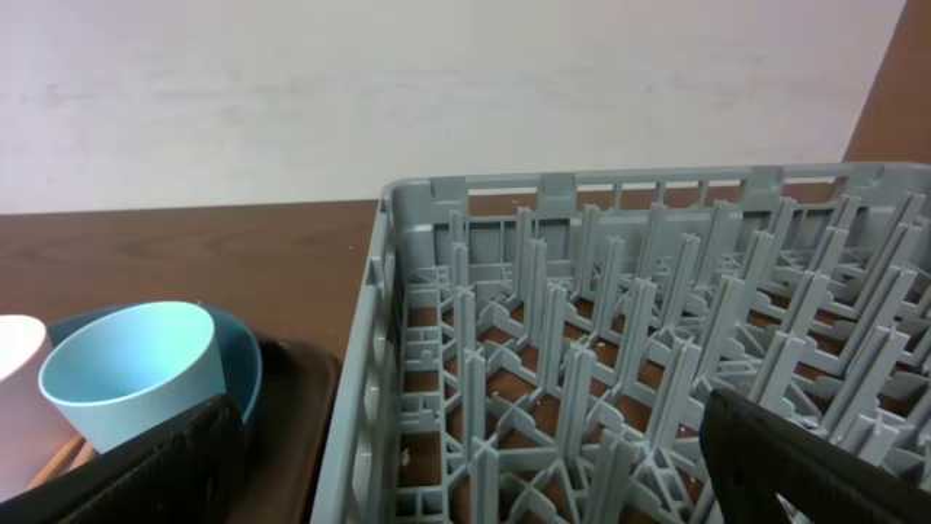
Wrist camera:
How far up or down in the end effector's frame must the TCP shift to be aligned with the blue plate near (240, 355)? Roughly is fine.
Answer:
down: 11cm
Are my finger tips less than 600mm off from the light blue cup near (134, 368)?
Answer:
yes
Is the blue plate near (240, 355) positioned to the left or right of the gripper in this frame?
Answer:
left
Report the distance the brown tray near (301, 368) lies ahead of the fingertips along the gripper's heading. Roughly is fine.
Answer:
21cm
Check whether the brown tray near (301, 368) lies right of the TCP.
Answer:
no
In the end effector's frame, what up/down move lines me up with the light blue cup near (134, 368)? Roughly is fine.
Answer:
down: 10cm
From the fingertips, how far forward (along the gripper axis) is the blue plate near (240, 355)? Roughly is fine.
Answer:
18cm
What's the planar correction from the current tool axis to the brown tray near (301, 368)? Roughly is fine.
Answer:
left: 12cm, down: 14cm
